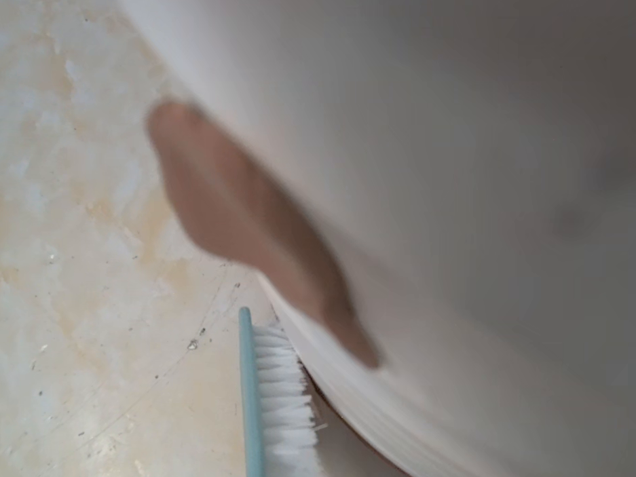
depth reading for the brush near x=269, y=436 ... 0.105 m.
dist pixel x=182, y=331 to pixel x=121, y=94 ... 0.129 m.
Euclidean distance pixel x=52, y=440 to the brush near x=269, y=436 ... 0.123 m.
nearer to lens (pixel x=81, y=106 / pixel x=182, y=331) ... Pixel x=182, y=331.
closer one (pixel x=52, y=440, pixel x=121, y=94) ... Pixel x=52, y=440.
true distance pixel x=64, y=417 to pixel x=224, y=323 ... 0.078 m.
